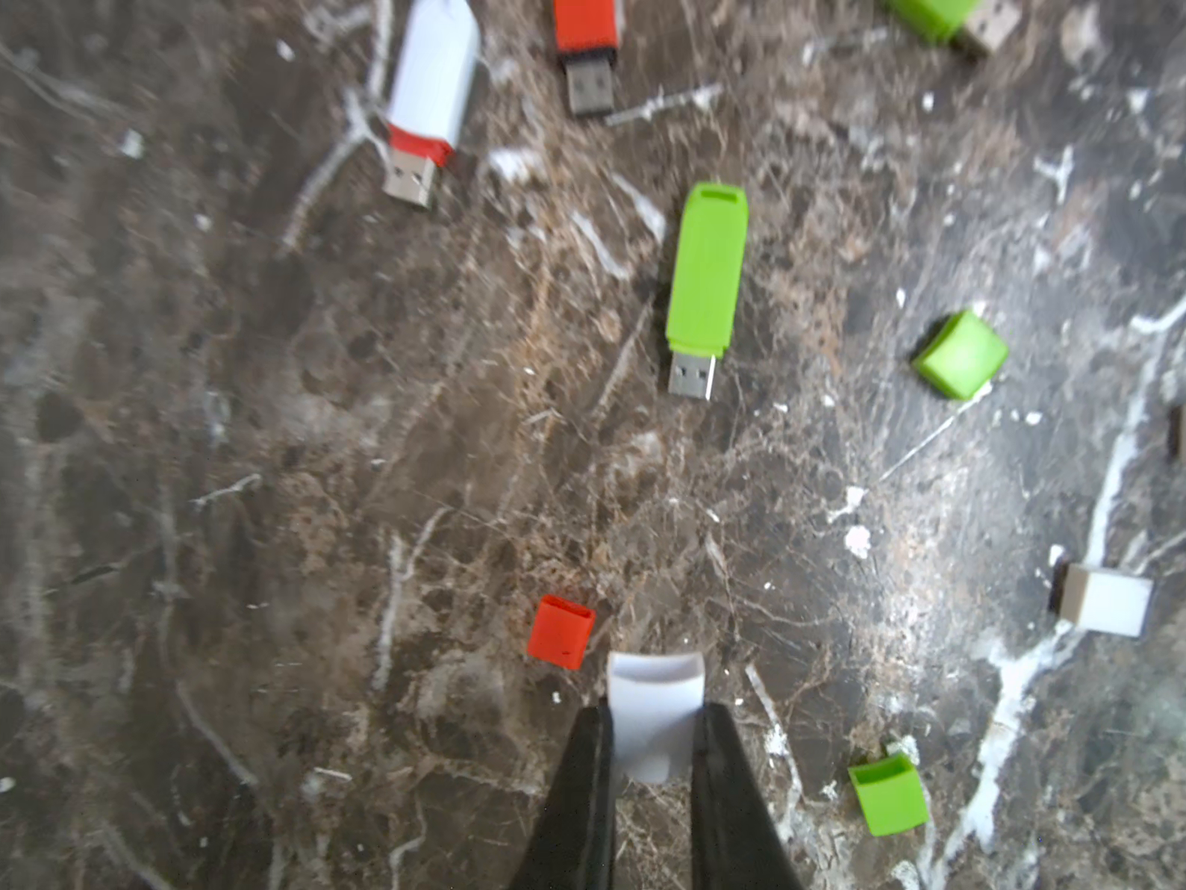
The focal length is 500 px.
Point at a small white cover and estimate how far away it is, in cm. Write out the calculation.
Pixel: (652, 699)
Edge pixels: (655, 784), (656, 655)
Apparent size = √((656 - 655)² + (784 - 655)²) = 129 px
Real size ≈ 2.3 cm
Depth = focal length × real size / apparent size = 500 × 2.3 / 129 = 8.9 cm
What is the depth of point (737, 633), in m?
0.156
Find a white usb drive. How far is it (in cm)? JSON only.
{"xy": [434, 69], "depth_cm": 14.3}
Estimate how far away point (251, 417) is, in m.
0.160
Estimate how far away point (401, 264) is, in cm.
15.4
